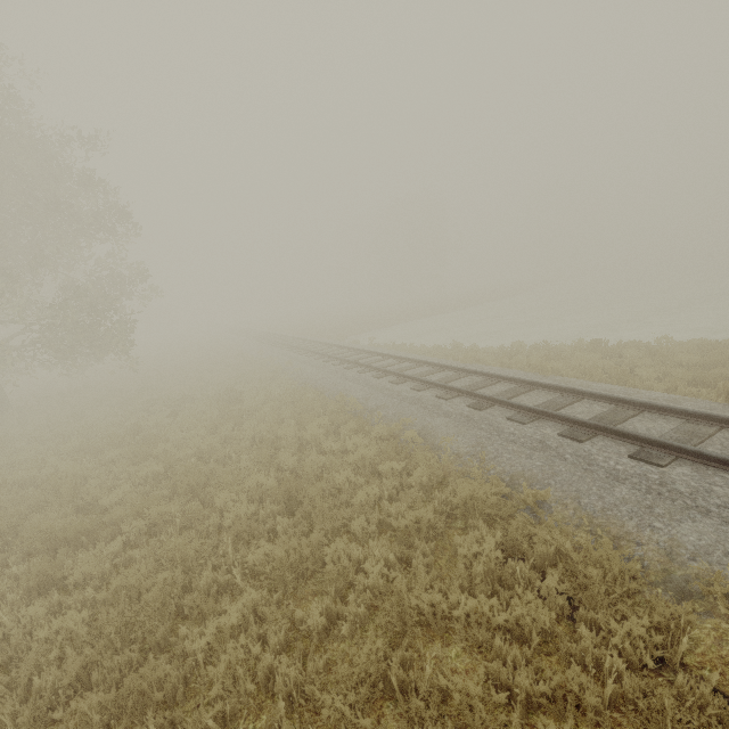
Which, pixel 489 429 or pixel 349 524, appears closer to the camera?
pixel 349 524

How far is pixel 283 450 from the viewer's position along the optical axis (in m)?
9.12

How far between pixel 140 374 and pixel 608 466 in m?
25.3

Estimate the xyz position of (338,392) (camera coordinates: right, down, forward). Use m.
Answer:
(-0.91, 0.99, 12.88)

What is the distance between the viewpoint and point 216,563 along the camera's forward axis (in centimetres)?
551

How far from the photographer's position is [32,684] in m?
4.15

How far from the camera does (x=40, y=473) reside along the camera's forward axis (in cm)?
960

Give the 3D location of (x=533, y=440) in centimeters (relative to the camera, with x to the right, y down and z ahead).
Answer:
(327, 147, 705)

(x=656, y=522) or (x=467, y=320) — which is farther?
(x=467, y=320)

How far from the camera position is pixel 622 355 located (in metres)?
13.1

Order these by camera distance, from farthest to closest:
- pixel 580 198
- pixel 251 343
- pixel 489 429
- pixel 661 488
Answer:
pixel 580 198, pixel 251 343, pixel 489 429, pixel 661 488

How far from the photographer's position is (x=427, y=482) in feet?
22.4

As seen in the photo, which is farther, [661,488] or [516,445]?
[516,445]

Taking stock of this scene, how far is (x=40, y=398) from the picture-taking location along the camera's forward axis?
62.4ft

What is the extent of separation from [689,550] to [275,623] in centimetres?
491

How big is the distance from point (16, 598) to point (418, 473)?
6517mm

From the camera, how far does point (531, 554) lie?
4805 mm

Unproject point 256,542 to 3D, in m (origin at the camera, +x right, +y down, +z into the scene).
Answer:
(-1.60, 2.65, 5.42)

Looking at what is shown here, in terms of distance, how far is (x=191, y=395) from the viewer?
1547 centimetres

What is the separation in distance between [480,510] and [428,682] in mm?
2661

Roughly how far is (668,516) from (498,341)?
1722 centimetres

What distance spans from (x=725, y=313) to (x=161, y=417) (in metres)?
29.0

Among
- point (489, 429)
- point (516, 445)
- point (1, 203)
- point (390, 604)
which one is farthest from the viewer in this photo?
point (1, 203)
